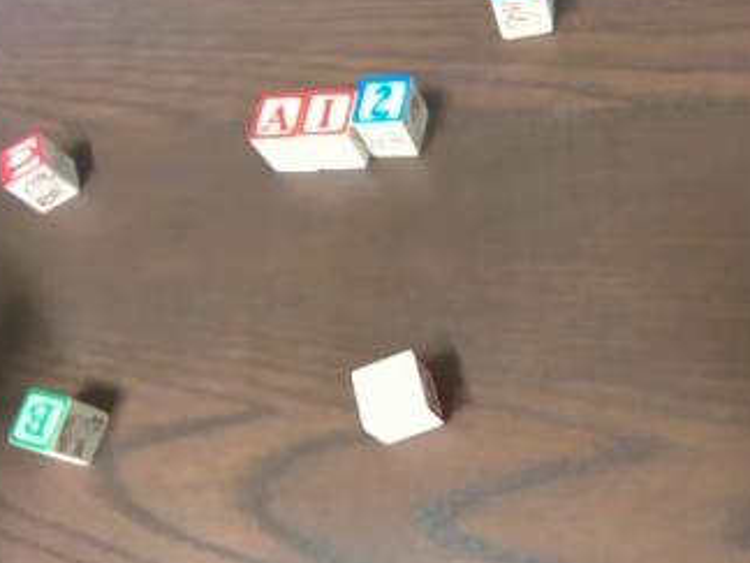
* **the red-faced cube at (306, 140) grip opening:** 40 mm
